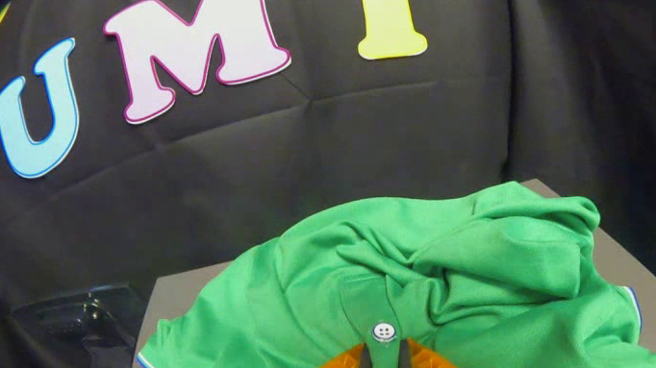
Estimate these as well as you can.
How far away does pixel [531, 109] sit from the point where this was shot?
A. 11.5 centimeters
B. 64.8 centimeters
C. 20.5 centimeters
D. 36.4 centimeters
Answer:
B. 64.8 centimeters
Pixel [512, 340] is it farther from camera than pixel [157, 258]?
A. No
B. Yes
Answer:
A. No
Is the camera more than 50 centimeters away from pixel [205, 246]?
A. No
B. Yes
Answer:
B. Yes
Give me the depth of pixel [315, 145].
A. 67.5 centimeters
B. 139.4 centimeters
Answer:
A. 67.5 centimeters
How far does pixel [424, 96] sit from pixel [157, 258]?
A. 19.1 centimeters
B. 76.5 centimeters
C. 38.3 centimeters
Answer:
B. 76.5 centimeters
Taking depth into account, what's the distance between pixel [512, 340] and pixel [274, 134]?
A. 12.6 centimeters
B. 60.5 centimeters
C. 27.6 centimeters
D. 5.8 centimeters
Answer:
B. 60.5 centimeters
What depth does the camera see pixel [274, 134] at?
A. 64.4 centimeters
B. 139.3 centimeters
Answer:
A. 64.4 centimeters
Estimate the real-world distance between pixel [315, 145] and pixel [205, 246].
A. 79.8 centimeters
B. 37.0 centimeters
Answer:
B. 37.0 centimeters
